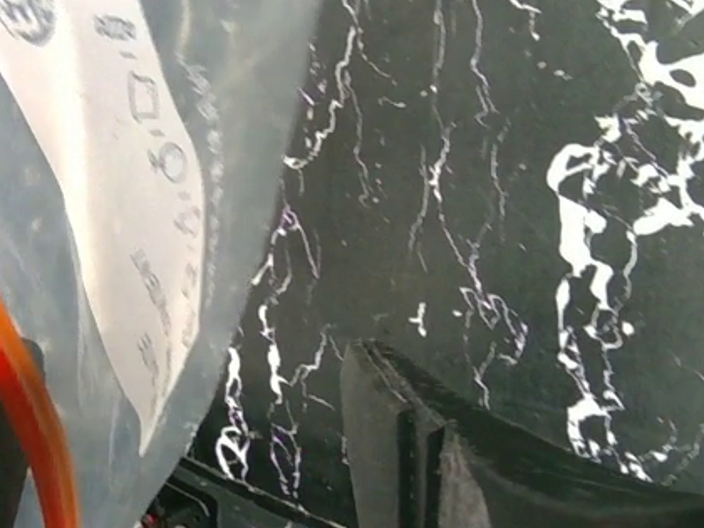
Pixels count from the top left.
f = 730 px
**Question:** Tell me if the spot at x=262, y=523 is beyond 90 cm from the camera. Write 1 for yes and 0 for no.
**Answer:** 0

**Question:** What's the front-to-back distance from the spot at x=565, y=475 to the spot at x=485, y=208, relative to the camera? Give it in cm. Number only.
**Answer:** 24.5

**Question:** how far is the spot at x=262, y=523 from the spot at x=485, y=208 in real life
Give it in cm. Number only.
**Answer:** 25.0

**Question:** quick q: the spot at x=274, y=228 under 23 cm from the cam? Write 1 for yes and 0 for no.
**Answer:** 0

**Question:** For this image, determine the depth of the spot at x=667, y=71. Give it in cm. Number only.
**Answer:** 27.8

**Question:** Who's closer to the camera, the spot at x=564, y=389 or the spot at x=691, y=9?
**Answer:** spot at x=691, y=9

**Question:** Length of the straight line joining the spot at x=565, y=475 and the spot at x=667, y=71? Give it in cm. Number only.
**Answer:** 23.4

